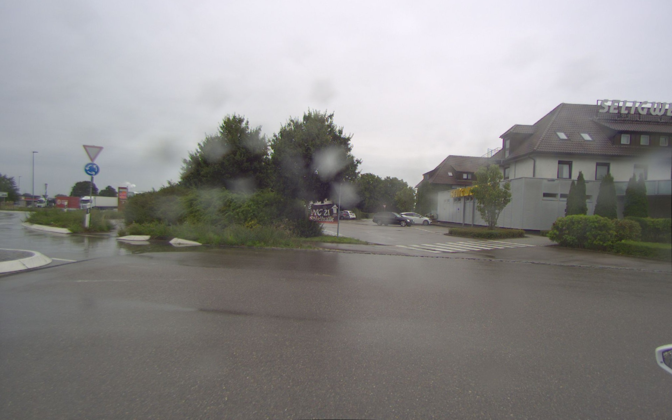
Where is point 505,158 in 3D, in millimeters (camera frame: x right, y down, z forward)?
(16171, -5017, 33447)

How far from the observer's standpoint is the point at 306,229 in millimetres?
17403

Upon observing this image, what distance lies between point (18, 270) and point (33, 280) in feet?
1.35

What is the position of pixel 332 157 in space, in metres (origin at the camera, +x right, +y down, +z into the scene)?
(-0.28, -2.42, 15.79)

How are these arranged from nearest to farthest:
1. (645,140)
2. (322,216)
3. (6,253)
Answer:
(6,253) → (322,216) → (645,140)

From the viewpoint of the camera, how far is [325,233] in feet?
56.8

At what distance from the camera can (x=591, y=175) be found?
96.8 ft

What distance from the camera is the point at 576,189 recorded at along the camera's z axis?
21.5m

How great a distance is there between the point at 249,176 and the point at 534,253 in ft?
49.3

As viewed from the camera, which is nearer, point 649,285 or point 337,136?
point 649,285

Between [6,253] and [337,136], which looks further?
[337,136]

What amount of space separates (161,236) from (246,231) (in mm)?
3365

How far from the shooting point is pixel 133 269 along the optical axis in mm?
7021

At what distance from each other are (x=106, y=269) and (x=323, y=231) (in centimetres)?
1165

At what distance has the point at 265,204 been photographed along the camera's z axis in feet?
62.7

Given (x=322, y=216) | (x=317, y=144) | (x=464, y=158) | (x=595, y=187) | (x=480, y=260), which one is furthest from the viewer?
(x=464, y=158)

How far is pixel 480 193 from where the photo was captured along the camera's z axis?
20866 millimetres

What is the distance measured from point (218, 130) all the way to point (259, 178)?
346 centimetres

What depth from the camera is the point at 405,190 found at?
144 ft

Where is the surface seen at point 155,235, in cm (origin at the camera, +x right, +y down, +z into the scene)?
(-722, 86, 1360)

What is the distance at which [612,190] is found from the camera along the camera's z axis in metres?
21.7

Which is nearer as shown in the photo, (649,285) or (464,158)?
(649,285)

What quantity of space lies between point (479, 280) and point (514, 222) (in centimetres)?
2042
